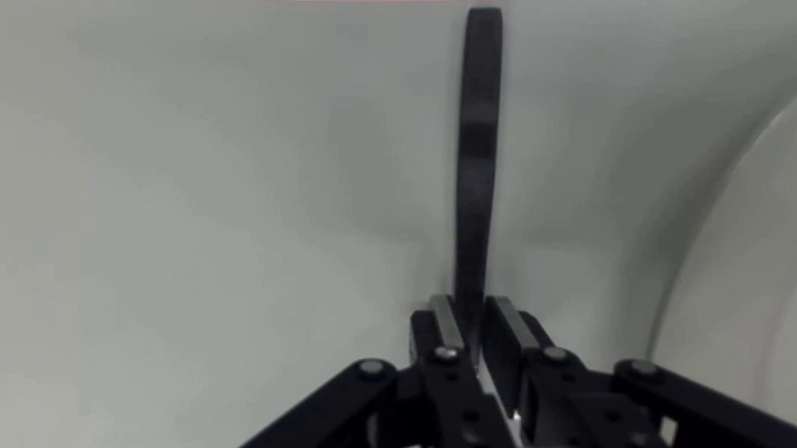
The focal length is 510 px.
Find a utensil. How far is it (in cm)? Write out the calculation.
Pixel: (478, 149)
Edges: (456, 176), (494, 179)
Apparent size = sqrt((494 - 456)**2 + (179 - 176)**2) = 38 px
True size ~ 1.2 cm
Distance = focal length * true size / apparent size = 510 * 1.2 / 38 = 16.1 cm
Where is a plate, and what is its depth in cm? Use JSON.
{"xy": [736, 247], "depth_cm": 13.9}
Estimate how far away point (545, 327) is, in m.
0.168
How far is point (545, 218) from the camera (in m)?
0.160
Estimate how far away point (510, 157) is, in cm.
15.6
